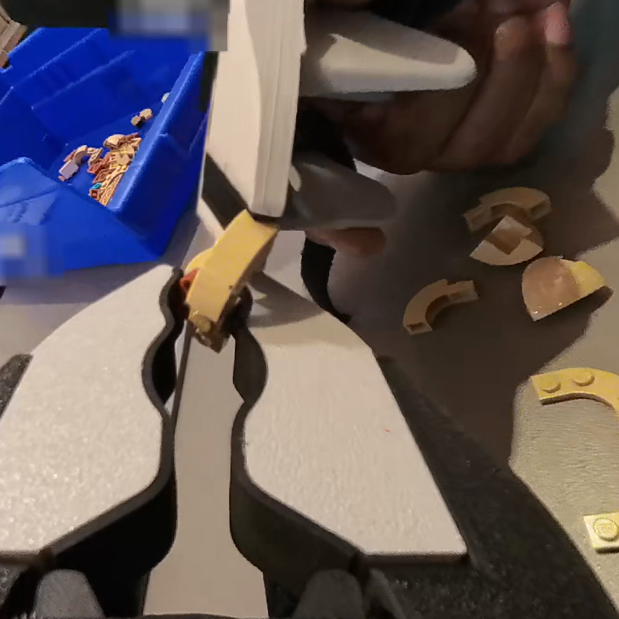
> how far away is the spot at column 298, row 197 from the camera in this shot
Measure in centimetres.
14.6 cm.
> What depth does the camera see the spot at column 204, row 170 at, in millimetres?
121 mm.
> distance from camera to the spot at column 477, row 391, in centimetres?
17.8 cm.
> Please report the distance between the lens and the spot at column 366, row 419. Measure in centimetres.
8.5 cm.
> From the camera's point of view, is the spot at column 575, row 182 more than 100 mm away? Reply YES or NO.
YES.
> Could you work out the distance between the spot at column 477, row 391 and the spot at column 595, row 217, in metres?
0.071 m.
